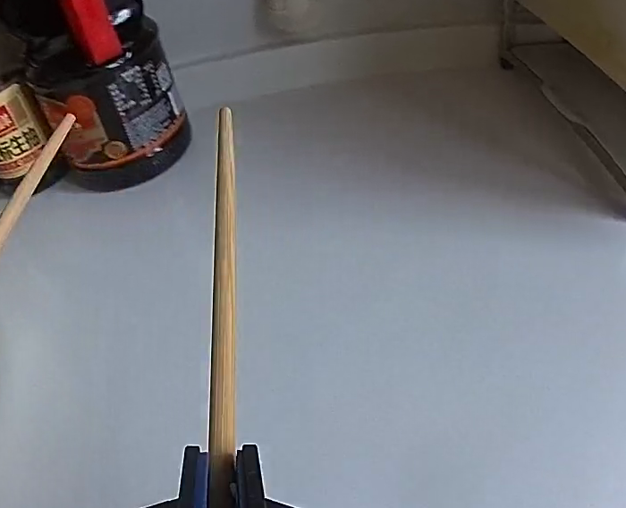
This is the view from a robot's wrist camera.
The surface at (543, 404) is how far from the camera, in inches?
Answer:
I'd say 9.5 in.
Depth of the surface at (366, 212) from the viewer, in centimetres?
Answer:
That's 34.2 cm.
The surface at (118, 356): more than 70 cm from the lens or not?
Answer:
no
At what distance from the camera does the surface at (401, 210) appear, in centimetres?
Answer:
About 34.1 cm from the camera.
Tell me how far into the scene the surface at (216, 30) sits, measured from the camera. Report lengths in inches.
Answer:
Maybe 16.9 in.
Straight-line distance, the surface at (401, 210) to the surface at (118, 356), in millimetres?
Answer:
About 190 mm, straight-line.
